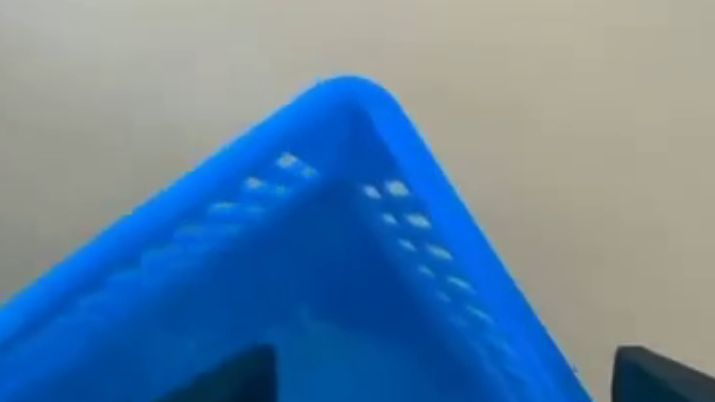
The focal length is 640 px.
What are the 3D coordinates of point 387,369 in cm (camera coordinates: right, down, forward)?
(0.7, 4.2, 15.6)

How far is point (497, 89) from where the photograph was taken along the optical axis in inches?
6.36

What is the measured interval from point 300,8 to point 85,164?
6.4cm

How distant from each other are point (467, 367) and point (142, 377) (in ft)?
0.26

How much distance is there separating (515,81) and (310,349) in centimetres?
8.4

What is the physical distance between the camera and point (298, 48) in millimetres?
157

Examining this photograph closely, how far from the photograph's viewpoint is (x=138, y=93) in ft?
0.51

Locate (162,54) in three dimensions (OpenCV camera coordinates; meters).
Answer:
(-0.045, -0.034, 0.156)

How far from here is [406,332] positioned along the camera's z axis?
0.15 metres

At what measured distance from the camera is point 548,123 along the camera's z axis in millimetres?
162

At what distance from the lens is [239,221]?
5.87 inches

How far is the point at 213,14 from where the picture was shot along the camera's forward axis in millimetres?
156

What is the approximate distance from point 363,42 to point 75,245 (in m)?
0.09

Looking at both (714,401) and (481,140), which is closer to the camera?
(714,401)

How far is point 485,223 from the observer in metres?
0.16

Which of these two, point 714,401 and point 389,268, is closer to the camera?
point 714,401
